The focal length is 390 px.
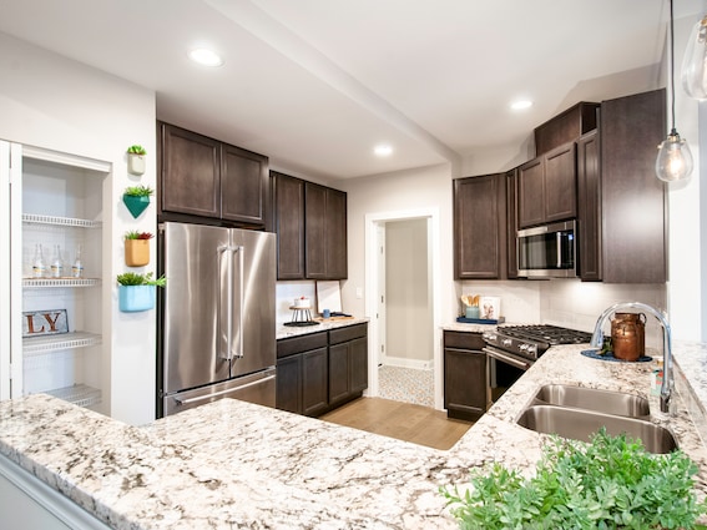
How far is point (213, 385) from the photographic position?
2729mm

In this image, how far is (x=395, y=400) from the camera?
4380 millimetres

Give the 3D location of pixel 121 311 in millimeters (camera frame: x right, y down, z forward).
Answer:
(-1300, 259, 2221)

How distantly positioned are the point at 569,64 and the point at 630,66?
0.41m

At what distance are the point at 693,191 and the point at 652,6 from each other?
94 centimetres

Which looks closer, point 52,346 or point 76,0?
point 76,0

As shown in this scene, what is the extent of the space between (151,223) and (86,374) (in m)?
0.96

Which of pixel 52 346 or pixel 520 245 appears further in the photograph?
pixel 520 245

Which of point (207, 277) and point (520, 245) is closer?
point (207, 277)

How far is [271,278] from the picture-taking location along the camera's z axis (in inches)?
127

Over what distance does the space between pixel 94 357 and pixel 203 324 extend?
0.62 meters

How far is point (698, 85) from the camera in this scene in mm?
1141

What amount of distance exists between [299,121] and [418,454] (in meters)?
2.59

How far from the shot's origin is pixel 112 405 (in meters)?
2.19

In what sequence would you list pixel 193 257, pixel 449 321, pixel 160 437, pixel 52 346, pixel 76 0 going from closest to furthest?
pixel 160 437 < pixel 76 0 < pixel 52 346 < pixel 193 257 < pixel 449 321

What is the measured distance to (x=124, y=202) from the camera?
89.1 inches

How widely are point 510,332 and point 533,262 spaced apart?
24.5 inches

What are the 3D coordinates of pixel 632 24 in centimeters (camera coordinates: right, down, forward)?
(146, -126, 197)

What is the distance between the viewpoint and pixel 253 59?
6.81 feet

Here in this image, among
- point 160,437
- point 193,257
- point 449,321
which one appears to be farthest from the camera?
point 449,321

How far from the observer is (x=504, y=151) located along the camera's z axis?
13.0ft

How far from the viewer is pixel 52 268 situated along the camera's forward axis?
2.22 m

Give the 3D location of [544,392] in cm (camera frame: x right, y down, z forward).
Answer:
(90, 60, 180)
